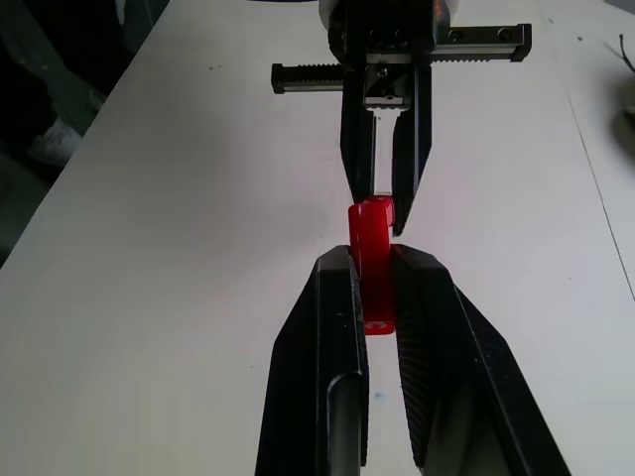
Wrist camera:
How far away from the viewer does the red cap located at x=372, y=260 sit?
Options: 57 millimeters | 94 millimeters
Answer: 94 millimeters
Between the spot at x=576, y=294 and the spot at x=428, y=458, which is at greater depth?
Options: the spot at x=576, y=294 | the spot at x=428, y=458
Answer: the spot at x=576, y=294
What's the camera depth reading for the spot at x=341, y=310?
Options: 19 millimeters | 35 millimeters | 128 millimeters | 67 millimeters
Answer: 67 millimeters
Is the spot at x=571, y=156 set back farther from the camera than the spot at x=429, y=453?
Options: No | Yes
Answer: Yes
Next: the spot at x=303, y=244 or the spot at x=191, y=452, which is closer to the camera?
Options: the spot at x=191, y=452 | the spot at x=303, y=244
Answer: the spot at x=191, y=452
